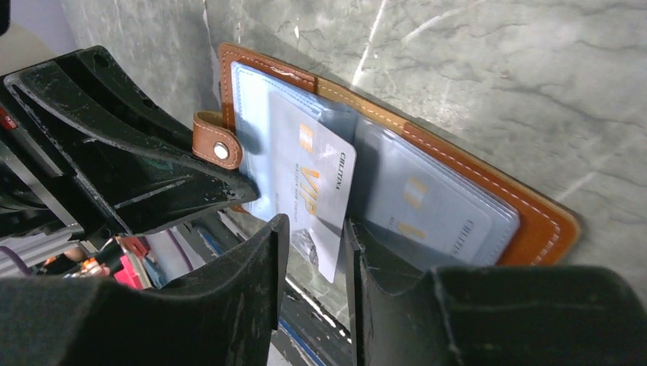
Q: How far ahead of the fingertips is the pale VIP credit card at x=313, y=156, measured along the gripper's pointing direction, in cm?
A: 1.6 centimetres
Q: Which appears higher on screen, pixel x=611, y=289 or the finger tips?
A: the finger tips
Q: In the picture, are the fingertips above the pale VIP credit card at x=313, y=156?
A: no
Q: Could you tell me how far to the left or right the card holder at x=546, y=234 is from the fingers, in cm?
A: 6.5 centimetres to the right
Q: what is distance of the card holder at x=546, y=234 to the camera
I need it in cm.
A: 9.0 centimetres
